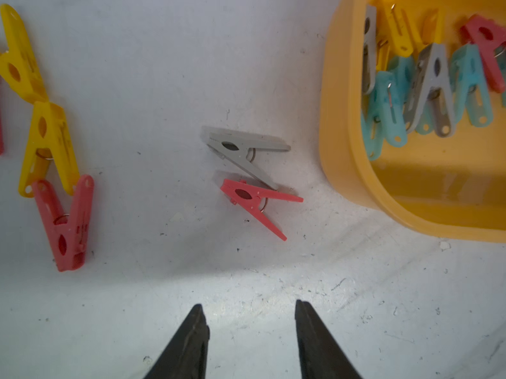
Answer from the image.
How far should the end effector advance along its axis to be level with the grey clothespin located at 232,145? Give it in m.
0.083
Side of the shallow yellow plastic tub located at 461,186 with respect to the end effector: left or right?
right
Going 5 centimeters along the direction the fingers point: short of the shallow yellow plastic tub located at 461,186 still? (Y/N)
Y
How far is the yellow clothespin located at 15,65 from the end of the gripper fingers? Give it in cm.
18.2
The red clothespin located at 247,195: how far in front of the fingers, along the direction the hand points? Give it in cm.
6.5
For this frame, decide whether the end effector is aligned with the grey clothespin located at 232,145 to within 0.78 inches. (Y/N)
N
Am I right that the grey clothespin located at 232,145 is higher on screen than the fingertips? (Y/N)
Y
